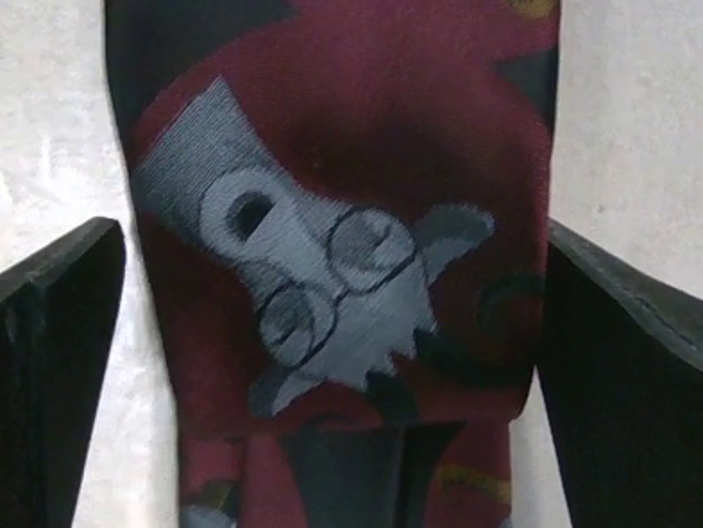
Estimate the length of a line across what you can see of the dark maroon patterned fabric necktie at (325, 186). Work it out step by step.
Physical size ≈ 5.2 cm
Opposite edges: (131, 186), (546, 186)
Size in the image = 546 - 131 = 415 px
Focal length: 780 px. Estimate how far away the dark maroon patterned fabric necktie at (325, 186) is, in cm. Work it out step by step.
Depth = focal length × physical size / size in the image = 780 × 5.2 / 415 = 9.8 cm
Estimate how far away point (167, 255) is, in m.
0.102
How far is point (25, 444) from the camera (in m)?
0.103
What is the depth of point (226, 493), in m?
0.160
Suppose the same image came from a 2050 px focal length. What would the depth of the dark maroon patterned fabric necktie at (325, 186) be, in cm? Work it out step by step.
Depth = focal length × physical size / size in the image = 2050 × 5.2 / 415 = 25.7 cm
